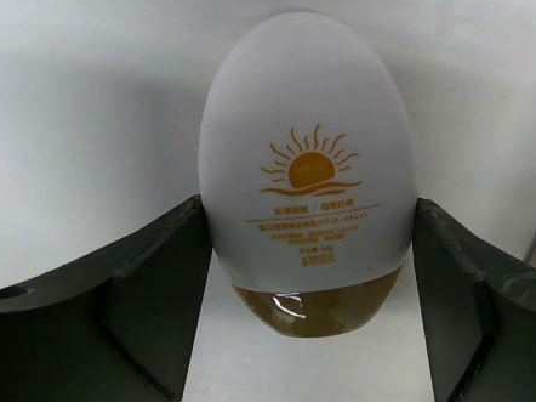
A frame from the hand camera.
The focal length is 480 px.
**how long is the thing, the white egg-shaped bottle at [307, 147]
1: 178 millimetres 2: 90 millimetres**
2

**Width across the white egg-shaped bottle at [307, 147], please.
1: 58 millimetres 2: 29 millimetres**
1

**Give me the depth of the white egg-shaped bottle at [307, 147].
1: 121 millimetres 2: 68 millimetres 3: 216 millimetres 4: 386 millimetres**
1

